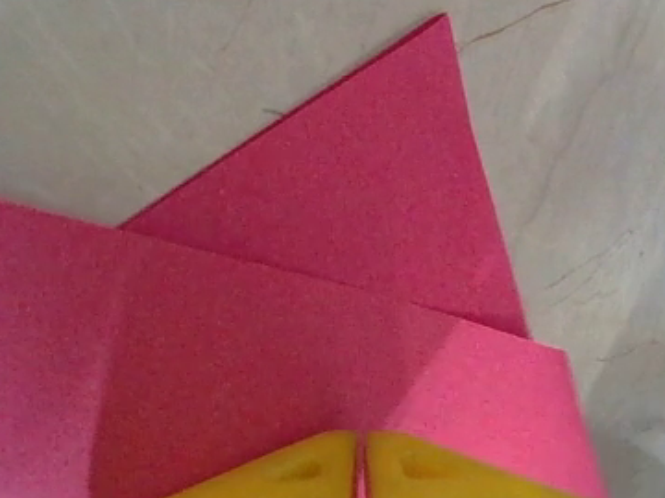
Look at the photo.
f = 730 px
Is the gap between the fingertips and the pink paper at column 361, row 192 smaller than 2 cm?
no
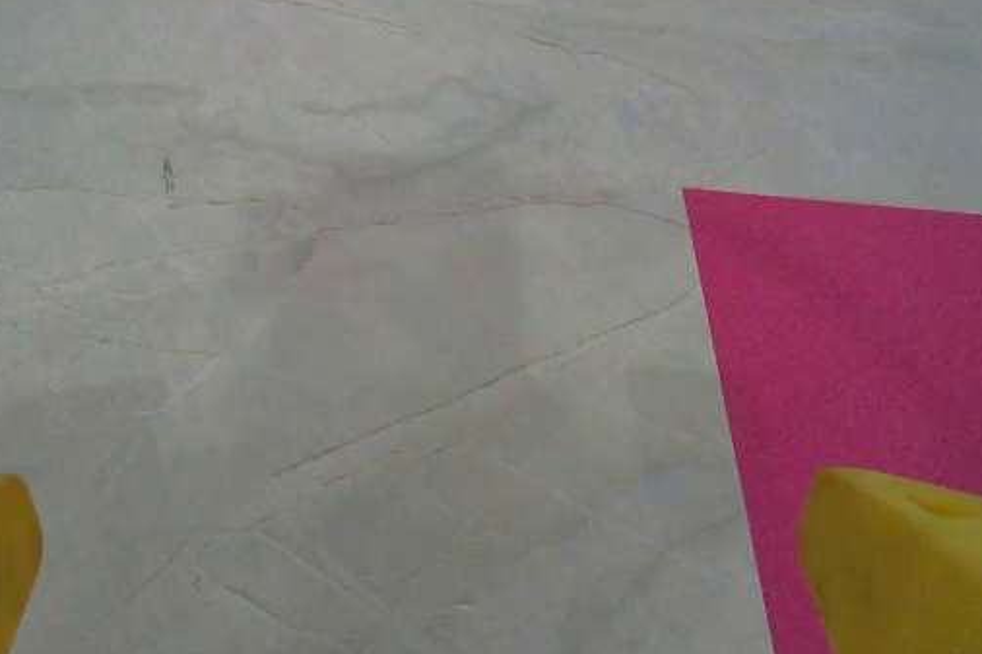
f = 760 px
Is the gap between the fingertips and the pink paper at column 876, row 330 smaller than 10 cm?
no
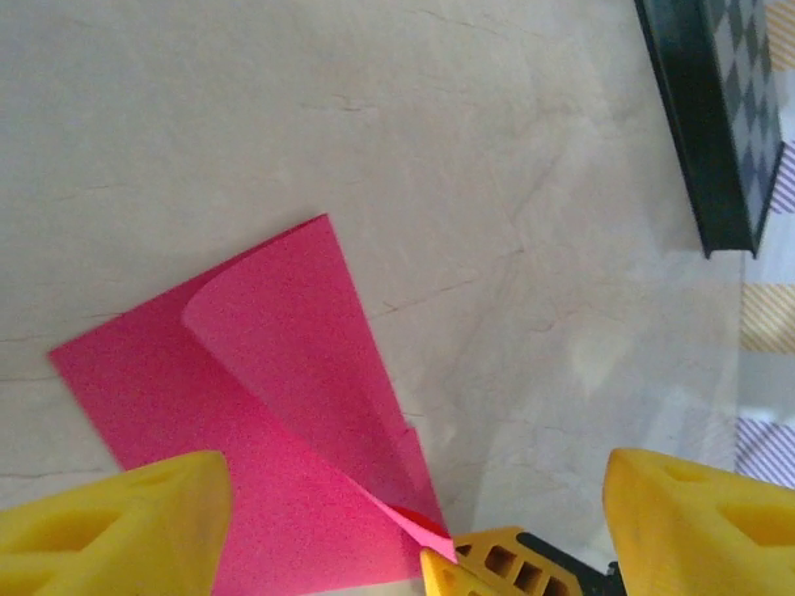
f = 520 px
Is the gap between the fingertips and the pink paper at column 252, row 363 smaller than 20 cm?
yes
